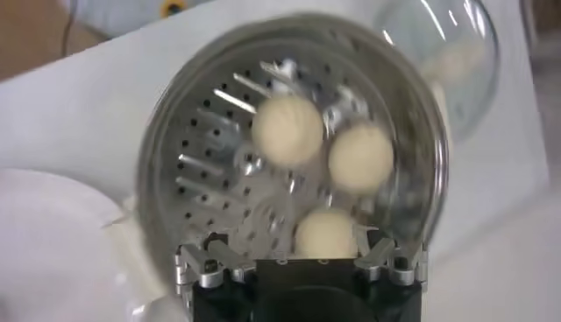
The steamer near (167, 176) is at a depth of 29.1 cm.
The camera's distance to the surface at (318, 196) comes out to 34.3 cm.
The picture puts the surface at (394, 134) at a depth of 34.2 cm.
